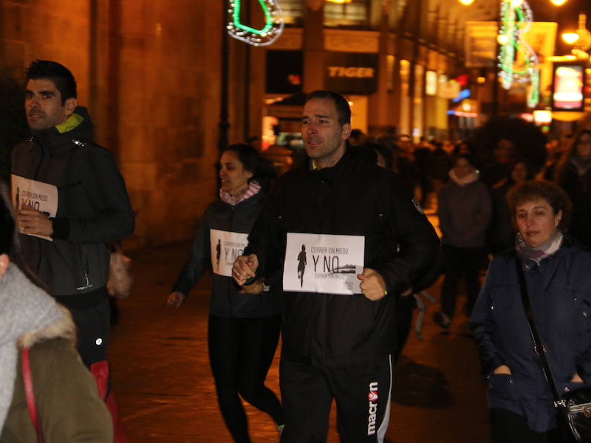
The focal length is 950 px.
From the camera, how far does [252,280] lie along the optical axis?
426cm

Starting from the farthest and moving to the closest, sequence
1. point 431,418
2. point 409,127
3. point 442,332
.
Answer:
1. point 409,127
2. point 442,332
3. point 431,418

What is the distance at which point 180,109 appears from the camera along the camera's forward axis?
53.3 feet

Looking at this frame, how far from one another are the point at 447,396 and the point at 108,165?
147 inches

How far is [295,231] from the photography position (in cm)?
419

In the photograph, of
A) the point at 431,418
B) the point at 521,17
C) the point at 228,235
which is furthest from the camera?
the point at 521,17

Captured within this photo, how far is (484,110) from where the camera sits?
56.0m

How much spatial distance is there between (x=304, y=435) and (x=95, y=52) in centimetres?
1067

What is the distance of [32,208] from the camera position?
4.30 meters

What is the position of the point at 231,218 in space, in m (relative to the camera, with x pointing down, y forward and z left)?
(-0.01, 5.50, 0.37)

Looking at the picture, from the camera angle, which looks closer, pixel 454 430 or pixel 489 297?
pixel 489 297

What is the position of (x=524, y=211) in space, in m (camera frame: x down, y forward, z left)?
(-0.05, 4.41, -1.06)

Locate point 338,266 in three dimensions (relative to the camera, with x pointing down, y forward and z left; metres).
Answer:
(0.19, 4.06, -0.18)

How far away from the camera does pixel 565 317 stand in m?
4.16

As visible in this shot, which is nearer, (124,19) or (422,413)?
(422,413)

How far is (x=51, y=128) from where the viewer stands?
4.49m

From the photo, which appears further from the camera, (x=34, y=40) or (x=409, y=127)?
(x=409, y=127)

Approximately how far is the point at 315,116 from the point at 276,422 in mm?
2041

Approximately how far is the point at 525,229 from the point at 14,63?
27.1 ft

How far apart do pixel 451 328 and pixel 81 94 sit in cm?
666

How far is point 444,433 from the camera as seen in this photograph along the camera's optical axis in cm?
624

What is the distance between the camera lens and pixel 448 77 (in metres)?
60.6

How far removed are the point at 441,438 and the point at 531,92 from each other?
149 feet
